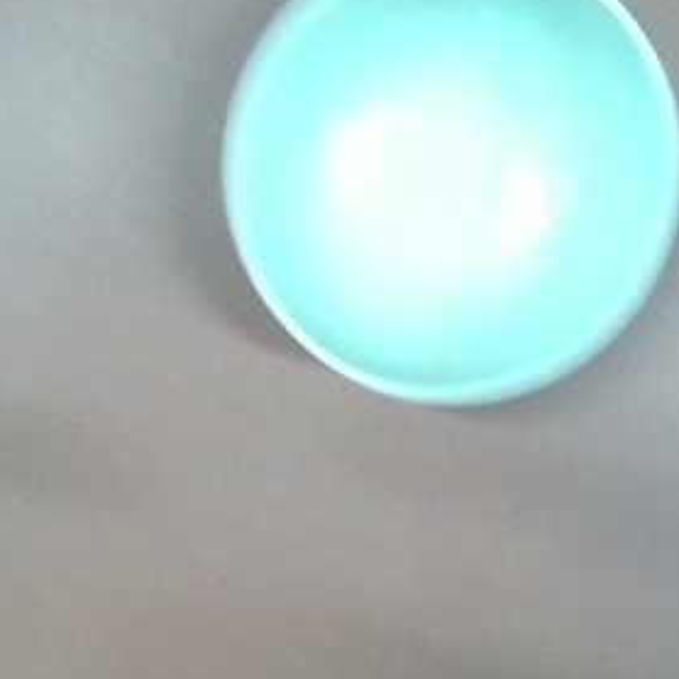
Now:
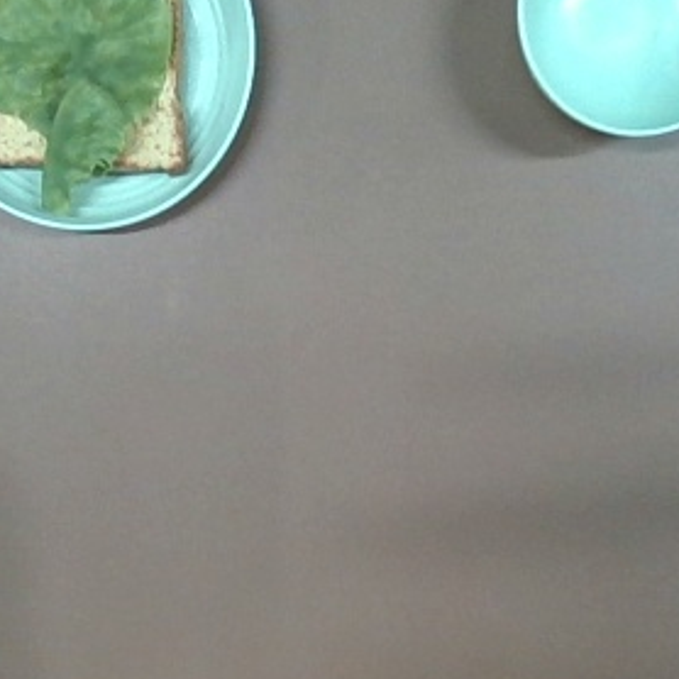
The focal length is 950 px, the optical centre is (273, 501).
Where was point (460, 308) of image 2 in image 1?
[75, 513]
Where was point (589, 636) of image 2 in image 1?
out of view
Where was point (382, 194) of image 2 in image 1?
[12, 300]
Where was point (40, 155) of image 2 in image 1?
out of view
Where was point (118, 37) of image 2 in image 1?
out of view
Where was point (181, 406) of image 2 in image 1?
out of view
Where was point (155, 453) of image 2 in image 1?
out of view
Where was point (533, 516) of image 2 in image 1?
out of view
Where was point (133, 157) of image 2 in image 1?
out of view
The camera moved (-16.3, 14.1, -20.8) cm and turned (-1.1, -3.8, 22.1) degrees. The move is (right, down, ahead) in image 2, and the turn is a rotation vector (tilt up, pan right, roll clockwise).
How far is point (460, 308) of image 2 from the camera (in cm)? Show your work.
Same point in image 1: (75, 513)
Lens distortion: small
Without the rotation = (75, 513) rotated by (1.1, 3.8, -22.1) degrees = (154, 556)
Disparity in x = 154 - 460 = -306 px
Pixels from centre = 154 - 273 = -119 px
Depth = (focal length · move right - pixels from centre · move ahead) / disparity = (950 · (-16.3) - (-119) · (-20.8)) / (-306) = (-15485 - 2475.2) / (-306) = -17960.2 / (-306) = 58.7 cm
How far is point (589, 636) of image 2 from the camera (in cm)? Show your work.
Same point in image 1: out of view, so can't triangulate
Estimated depth ≈ 63.6 cm
